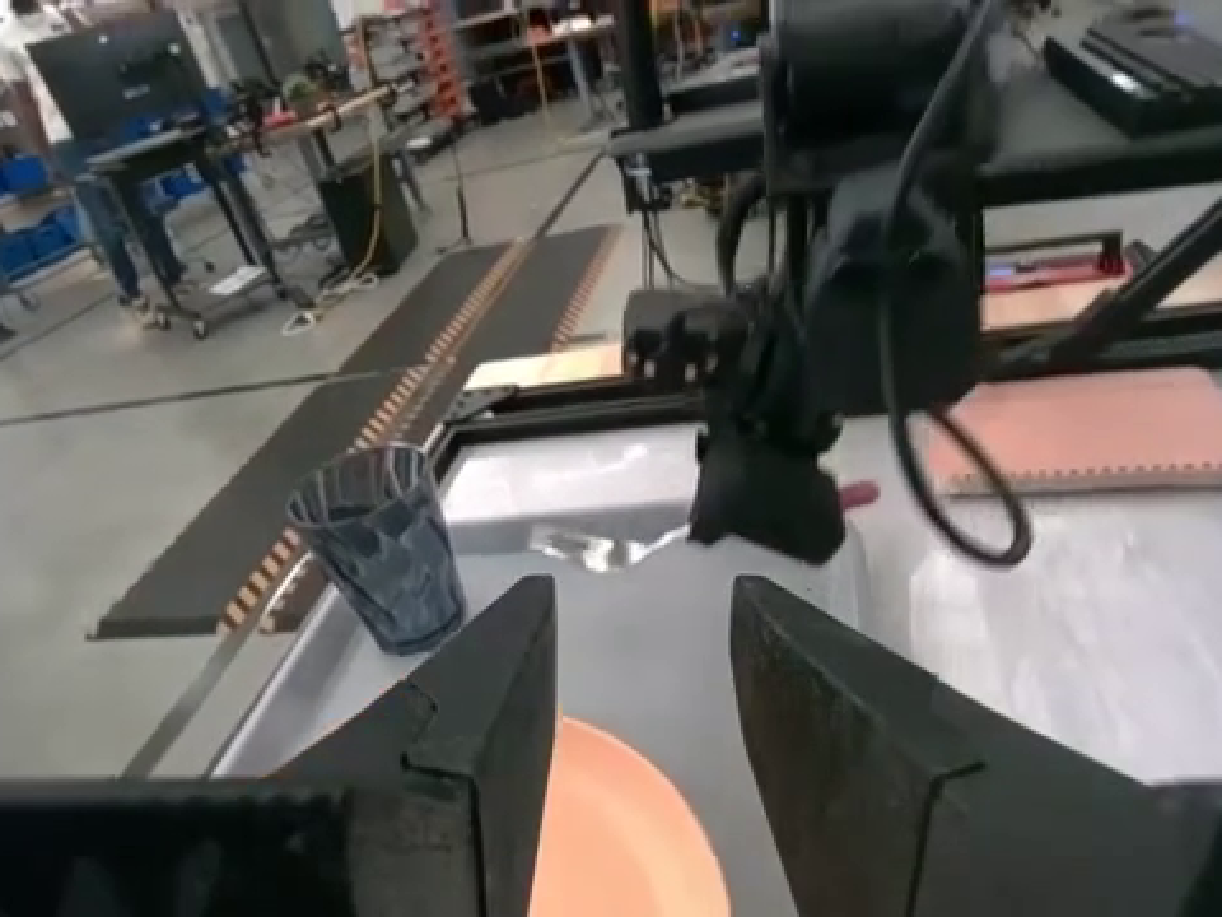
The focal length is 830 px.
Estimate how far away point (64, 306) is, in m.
5.206
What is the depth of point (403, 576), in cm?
49.6
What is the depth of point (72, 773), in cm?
175.9
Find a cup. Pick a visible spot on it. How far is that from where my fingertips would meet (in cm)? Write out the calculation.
Where the fingertips would meet: pixel (646, 610), depth ≈ 11.0 cm
Cup: pixel (385, 548), depth ≈ 47.9 cm
Ahead = object depth - fingertip depth = 47.9 - 11.0 = 36.9 cm
Right of the fingertips ≈ -11.7 cm
Down from the fingertips ≈ 2.9 cm
Total distance = √(ahead² + right² + down²) = √(36.9² + (-11.7)² + 2.9²) = 38.8 cm
